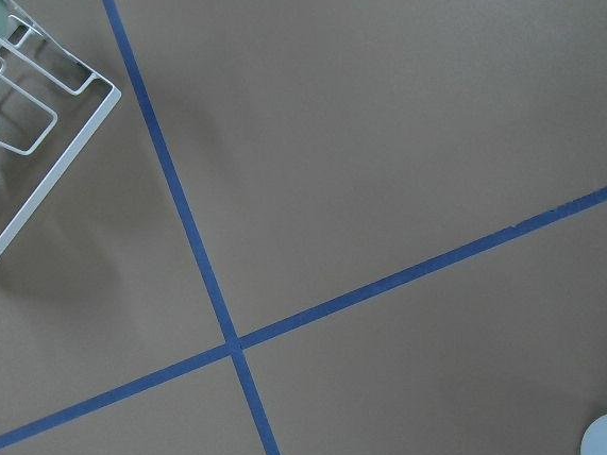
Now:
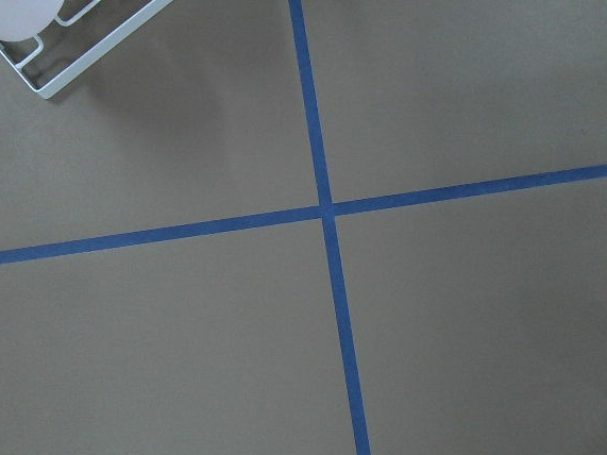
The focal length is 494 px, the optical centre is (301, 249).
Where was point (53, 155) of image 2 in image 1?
out of view
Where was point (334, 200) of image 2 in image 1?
[238, 334]
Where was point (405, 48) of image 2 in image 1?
[273, 172]
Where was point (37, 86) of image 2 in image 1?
out of view
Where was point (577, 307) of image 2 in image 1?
[500, 386]
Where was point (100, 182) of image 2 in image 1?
[22, 369]
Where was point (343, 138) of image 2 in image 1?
[235, 272]
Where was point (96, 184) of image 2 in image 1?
[19, 372]
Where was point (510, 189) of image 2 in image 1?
[404, 282]
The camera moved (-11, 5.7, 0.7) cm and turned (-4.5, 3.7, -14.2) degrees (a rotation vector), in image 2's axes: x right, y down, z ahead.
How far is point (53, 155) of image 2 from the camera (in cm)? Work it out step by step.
Match in image 1: out of view, so can't triangulate
Depth by eye ≈ 38.6 cm
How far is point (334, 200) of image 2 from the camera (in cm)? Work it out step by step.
Match in image 1: (238, 334)
Lens distortion: small
Without the rotation = (238, 334) rotated by (4.5, -3.7, 14.2) degrees = (192, 274)
Parallax in x = 192 - 334 = -142 px
Pixels from centre = 192 - 301 = -109 px
Depth = (focal length * move right - pixels from centre * move ahead) / parallax = (494 * (-11) - (-109) * 0.7) / (-142) = (-5434 - (-76.3)) / (-142) = -5357.7 / (-142) = 37.7 cm
